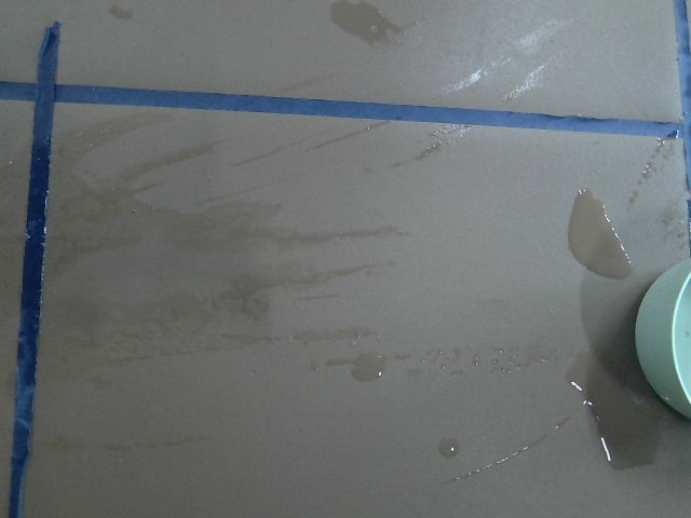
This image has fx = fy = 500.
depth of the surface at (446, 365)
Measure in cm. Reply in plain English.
The distance between the lens and the surface at (446, 365) is 29.4 cm.
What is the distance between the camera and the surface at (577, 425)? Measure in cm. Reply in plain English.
The surface at (577, 425) has a depth from the camera of 30.2 cm.
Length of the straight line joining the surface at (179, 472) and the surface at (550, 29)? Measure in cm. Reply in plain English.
The distance separating the surface at (179, 472) and the surface at (550, 29) is roughly 34.7 cm.
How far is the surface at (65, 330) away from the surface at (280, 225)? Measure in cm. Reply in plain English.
The surface at (280, 225) lies at a distance from the surface at (65, 330) of about 12.8 cm.
